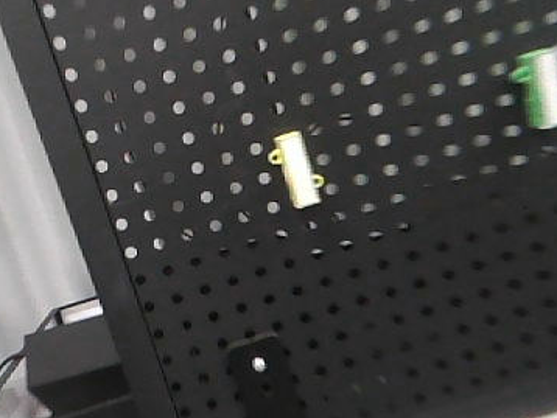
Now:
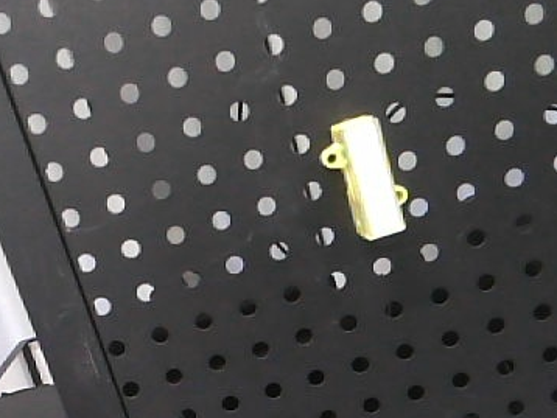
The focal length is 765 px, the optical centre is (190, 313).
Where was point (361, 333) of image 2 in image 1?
[297, 270]
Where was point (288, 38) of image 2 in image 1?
[247, 83]
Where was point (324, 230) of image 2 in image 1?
[272, 203]
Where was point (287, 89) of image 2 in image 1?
[247, 115]
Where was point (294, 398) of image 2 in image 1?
[255, 313]
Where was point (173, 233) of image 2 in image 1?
[176, 205]
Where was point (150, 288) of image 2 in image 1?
[161, 240]
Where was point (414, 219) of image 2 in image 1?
[328, 196]
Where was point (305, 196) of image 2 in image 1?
[260, 182]
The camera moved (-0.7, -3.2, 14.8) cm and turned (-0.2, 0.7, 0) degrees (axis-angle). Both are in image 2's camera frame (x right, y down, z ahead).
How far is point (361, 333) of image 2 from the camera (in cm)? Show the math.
Same point in image 1: (297, 270)
Lens distortion: small
Without the rotation = (297, 270) rotated by (0.2, -0.7, 0) degrees = (288, 267)
Parallax in x = 288 − 361 = -73 px
Pixels from centre = 288 − 190 = 98 px
Depth = (focal length × move right − pixels from centre × move ahead) / parallax = (765 × (-0.7) − 98 × 14.8) / (-73) = (-535.5 − 1450.4) / (-73) = -1985.9 / (-73) = 27.2 cm
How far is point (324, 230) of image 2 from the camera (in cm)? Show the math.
Same point in image 1: (272, 203)
Lens distortion: small
Without the rotation = (272, 203) rotated by (0.2, -0.7, 0) degrees = (263, 200)
Parallax in x = 263 − 324 = -61 px
Pixels from centre = 263 − 190 = 73 px
Depth = (focal length × move right − pixels from centre × move ahead) / parallax = (765 × (-0.7) − 73 × 14.8) / (-61) = (-535.5 − 1080.4) / (-61) = -1615.9 / (-61) = 26.5 cm
